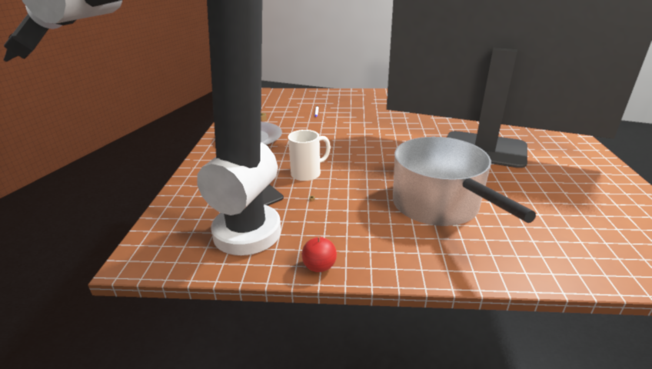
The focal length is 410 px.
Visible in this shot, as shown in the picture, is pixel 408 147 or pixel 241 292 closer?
pixel 241 292

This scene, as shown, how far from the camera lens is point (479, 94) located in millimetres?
1079

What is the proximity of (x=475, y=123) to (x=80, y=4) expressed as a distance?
43.54 inches

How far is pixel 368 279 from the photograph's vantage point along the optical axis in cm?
72.0

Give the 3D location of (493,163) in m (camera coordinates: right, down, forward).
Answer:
(0.445, -0.056, 1.072)

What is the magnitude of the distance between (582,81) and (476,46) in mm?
261

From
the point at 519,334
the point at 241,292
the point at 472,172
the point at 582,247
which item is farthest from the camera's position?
the point at 519,334

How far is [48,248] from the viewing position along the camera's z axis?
2.111 m

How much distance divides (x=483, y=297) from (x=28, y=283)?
207.3 centimetres

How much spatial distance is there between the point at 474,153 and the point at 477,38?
31.5 centimetres

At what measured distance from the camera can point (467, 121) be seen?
4.346 ft

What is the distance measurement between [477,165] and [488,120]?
0.224 m

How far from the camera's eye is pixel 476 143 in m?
1.120

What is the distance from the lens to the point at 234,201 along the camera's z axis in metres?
0.720

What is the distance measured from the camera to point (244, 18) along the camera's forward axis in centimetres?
57.5

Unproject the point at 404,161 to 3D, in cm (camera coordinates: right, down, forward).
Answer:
(18.7, -5.4, 96.1)

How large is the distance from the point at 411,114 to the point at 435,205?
25.06 inches

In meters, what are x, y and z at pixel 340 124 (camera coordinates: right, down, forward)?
(0.049, -0.198, 1.327)

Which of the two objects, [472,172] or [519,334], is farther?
[519,334]

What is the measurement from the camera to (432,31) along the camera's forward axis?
1.049 meters

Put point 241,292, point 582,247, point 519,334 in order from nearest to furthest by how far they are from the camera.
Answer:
point 241,292, point 582,247, point 519,334

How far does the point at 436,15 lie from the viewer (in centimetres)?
102.7
